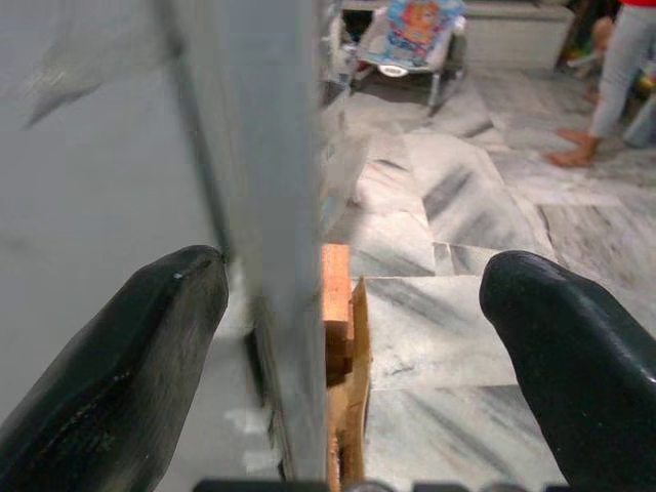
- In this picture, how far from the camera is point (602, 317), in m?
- around 0.068 m
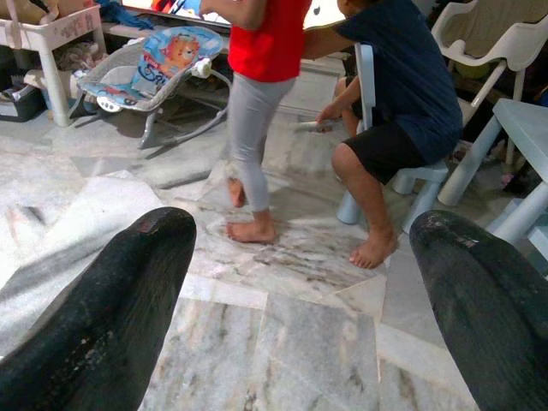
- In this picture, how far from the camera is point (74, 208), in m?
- around 1.140 m
